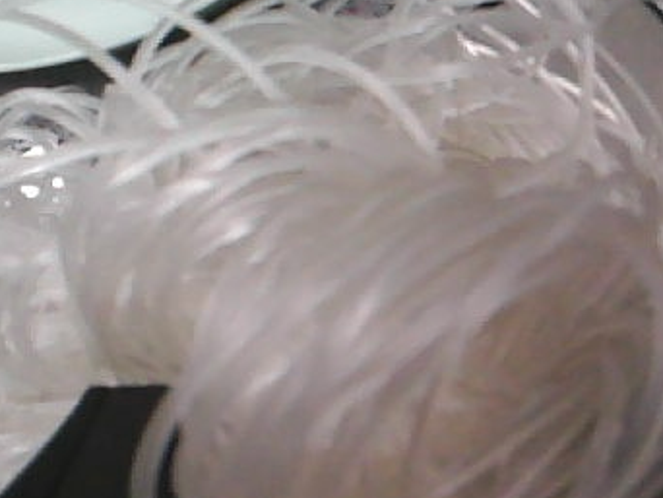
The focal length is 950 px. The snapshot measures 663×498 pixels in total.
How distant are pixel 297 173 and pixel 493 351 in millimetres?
31

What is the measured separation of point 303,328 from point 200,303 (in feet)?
0.062

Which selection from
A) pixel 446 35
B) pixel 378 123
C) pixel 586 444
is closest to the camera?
pixel 586 444

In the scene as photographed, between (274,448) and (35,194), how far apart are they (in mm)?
74

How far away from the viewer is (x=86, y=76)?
0.695ft

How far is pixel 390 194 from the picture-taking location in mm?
104

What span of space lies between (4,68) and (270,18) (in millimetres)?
89

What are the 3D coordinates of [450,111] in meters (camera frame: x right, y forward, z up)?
(0.016, 0.127, 0.019)

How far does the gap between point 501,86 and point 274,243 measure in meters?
0.045

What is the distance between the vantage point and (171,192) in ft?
0.369

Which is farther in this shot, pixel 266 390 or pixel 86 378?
pixel 86 378

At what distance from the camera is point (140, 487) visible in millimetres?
88

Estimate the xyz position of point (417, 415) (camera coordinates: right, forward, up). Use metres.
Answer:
(0.008, 0.092, -0.016)

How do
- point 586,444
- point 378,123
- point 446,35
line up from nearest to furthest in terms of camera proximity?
1. point 586,444
2. point 378,123
3. point 446,35

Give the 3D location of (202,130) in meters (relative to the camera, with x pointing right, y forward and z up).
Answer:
(-0.015, 0.113, 0.014)

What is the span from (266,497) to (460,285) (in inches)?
1.07

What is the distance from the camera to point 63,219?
12.7 centimetres

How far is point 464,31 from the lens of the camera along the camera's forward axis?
0.144m

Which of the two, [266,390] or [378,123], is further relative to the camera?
[378,123]

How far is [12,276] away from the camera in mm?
146

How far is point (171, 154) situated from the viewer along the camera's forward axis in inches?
4.51

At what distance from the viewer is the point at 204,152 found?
0.368 feet

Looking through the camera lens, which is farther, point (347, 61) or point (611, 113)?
point (611, 113)
